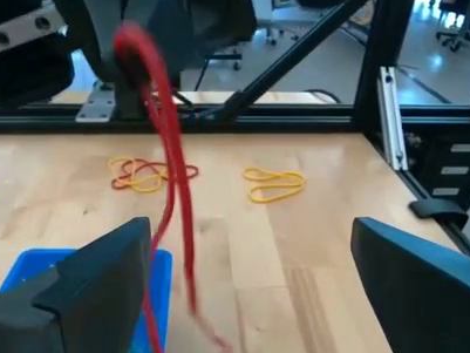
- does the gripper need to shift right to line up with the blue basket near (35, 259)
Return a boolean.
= false
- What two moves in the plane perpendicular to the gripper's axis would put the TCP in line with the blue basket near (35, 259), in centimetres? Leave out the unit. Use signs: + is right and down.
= -14.5, 9.8
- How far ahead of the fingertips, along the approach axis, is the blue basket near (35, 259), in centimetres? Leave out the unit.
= 14.3
